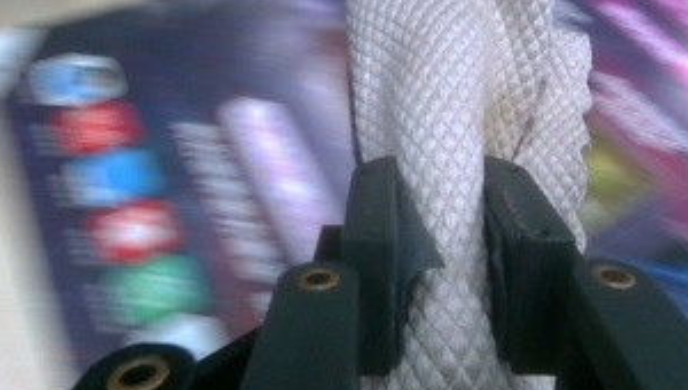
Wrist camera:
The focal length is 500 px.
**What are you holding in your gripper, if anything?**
A whitish quilted cloth

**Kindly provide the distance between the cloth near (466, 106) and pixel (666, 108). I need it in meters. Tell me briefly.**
The straight-line distance between the cloth near (466, 106) and pixel (666, 108) is 0.082 m.

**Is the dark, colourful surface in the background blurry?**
Yes, the dark, colourful background is blurry.

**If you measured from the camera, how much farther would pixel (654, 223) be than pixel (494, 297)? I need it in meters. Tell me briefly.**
From the camera, pixel (654, 223) is more distant than pixel (494, 297) by 0.039 m.

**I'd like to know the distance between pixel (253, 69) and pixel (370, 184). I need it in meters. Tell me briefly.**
The distance of pixel (253, 69) from pixel (370, 184) is about 0.063 m.

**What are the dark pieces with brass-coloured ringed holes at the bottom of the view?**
They are parts of your gripper.

